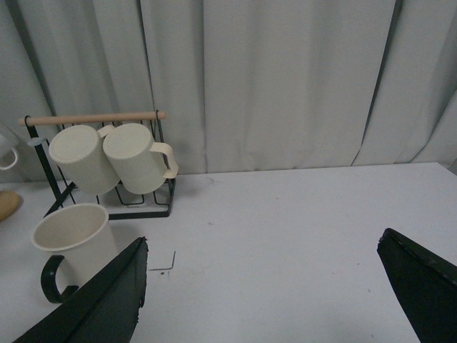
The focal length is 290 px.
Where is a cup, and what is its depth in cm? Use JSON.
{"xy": [75, 235], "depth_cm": 41.8}
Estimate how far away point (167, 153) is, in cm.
43.0
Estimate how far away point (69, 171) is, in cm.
42.9
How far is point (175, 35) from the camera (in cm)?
46.9
